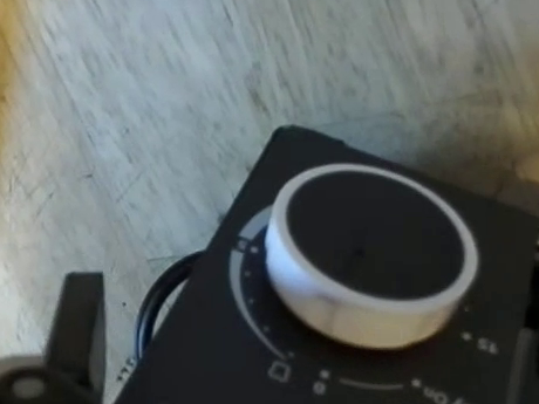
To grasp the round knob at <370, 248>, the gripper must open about 4 cm.
